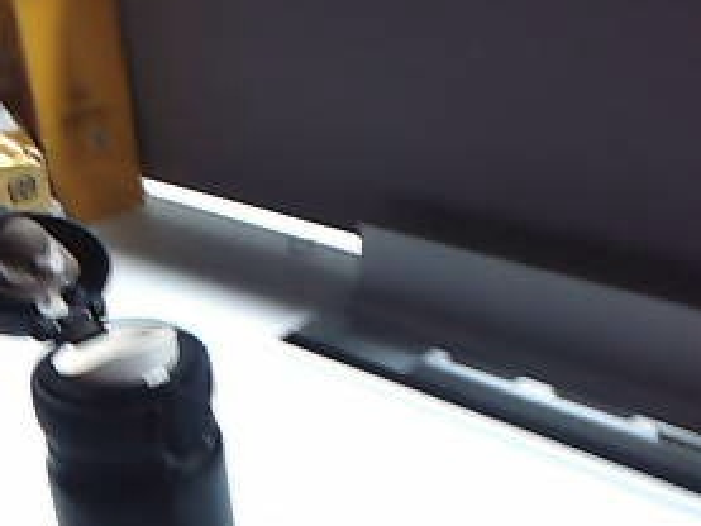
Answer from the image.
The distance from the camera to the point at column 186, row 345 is 0.39 m.
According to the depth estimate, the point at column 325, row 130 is 0.89 m from the camera.
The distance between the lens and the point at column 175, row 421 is 0.37 m.
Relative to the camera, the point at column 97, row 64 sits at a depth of 0.99 m.
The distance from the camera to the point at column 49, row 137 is 0.98 m.
